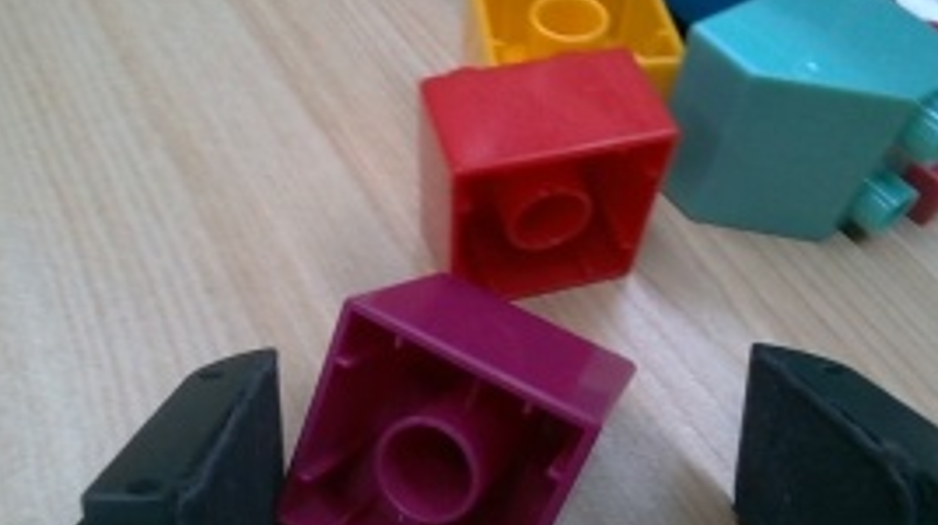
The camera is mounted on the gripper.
<question>Which way, right or left in the camera view, would the red brick at (544, 169) need to slide to close the horizontal gap with the teal brick at (803, 103)? Answer in JSON.</question>
<answer>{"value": "right"}</answer>
<question>If this image were projected onto a see-through screen, is the teal brick at (803, 103) on the left or right for viewers behind the screen? Answer in JSON.</question>
<answer>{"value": "left"}</answer>
